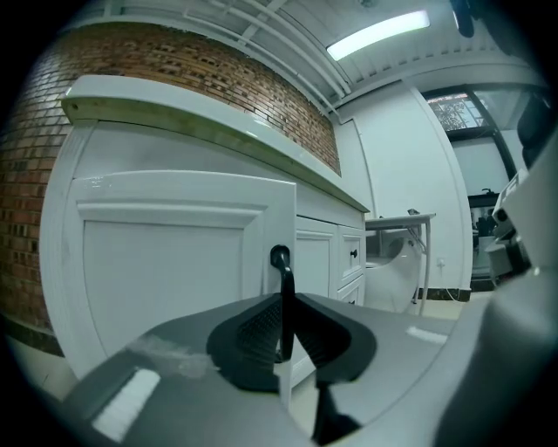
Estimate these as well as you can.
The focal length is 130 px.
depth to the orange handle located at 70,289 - no orange handle visible
